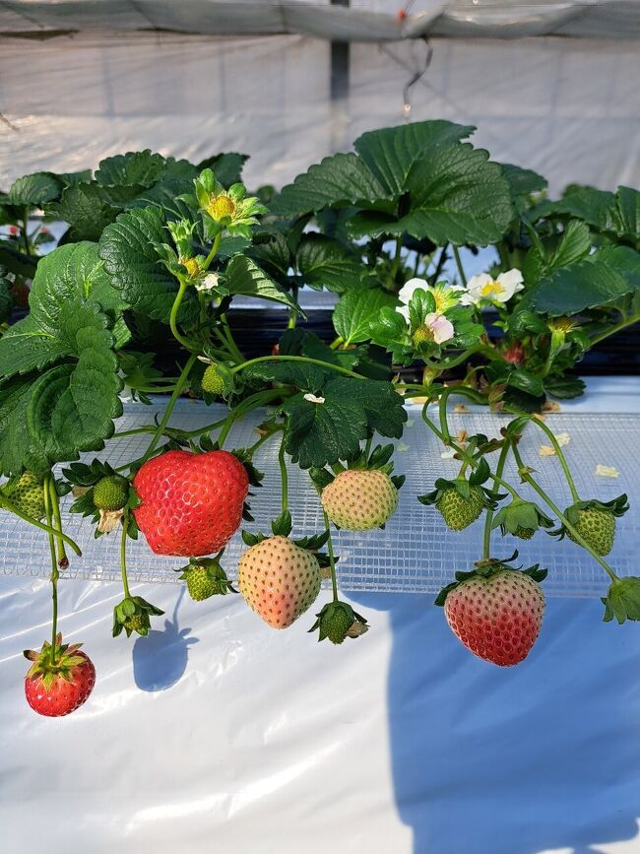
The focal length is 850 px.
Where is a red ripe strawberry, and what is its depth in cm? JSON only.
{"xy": [190, 501], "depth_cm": 32.3}
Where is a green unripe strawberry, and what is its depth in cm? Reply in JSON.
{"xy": [359, 499], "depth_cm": 33.1}
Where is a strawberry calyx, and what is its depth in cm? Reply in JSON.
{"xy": [489, 572], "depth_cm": 34.3}
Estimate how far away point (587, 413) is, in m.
0.464
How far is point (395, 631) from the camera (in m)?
0.437
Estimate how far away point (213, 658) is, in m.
0.436
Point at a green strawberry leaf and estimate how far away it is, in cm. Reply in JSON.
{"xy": [330, 411], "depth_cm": 34.1}
